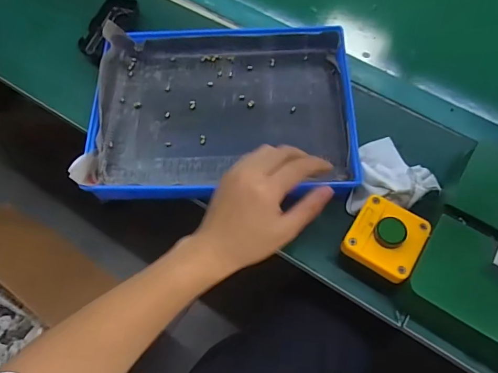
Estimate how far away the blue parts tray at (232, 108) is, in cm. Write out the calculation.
Edges: (69, 169), (359, 159)
Physical span: about 37.1 cm
Apparent span = sqrt((359 - 69)^2 + (169 - 159)^2) = 290 px
Focal length: about 390 px
Distance from the camera = focal length * physical span / apparent span = 390 * 37.1 / 290 = 49.9 cm
